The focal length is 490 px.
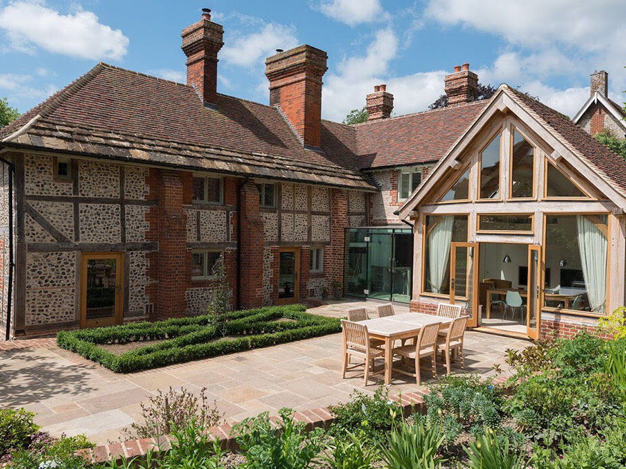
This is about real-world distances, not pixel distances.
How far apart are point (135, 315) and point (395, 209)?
35.2 feet

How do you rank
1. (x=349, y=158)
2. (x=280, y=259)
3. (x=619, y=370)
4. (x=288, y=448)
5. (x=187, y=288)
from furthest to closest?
(x=349, y=158) → (x=280, y=259) → (x=187, y=288) → (x=619, y=370) → (x=288, y=448)

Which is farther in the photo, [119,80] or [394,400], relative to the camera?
[119,80]

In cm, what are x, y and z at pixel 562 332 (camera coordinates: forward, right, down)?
(1091, 574, 226)

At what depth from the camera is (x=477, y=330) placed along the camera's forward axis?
493 inches

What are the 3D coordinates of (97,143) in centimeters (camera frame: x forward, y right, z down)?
(1333, -571, -243)

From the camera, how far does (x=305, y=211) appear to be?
60.5ft

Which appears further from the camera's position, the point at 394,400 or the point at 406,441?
the point at 394,400

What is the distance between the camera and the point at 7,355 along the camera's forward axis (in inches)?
420

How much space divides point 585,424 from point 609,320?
3.85m

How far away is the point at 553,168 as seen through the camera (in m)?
11.2

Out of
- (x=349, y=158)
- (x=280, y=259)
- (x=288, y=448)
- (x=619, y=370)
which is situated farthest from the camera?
(x=349, y=158)

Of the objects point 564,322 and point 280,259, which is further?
point 280,259

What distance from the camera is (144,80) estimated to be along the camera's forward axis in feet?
57.0

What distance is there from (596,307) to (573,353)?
4274 mm

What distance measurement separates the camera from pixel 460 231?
12987 mm

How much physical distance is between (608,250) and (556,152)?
2.47 metres

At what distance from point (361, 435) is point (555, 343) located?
5.34 m

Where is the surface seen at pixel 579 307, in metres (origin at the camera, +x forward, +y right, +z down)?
(10.88, 6.14, 1.67)

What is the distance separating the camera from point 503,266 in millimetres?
16797

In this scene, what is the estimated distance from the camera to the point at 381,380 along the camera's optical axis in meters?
8.41

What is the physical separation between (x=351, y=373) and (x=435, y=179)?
6255mm

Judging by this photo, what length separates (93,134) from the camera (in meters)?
13.5
